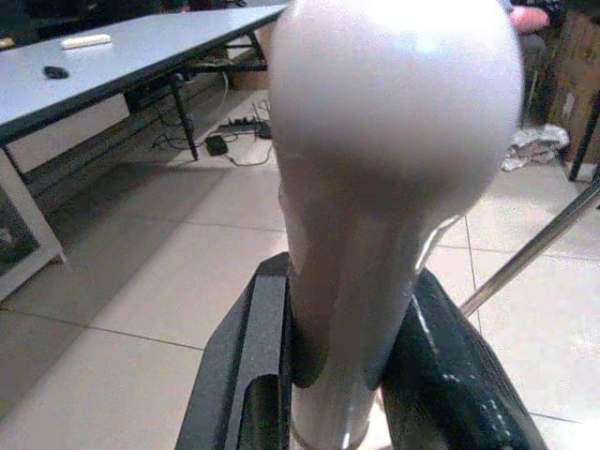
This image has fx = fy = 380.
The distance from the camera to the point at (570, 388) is 77.1 centimetres.
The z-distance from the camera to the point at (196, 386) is 6.1 centimetres.
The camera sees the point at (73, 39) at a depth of 90.9 centimetres.
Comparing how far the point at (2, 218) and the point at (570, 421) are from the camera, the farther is the point at (2, 218).
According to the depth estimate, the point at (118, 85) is 66.4 centimetres from the camera.
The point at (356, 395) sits 7.4 centimetres from the camera.
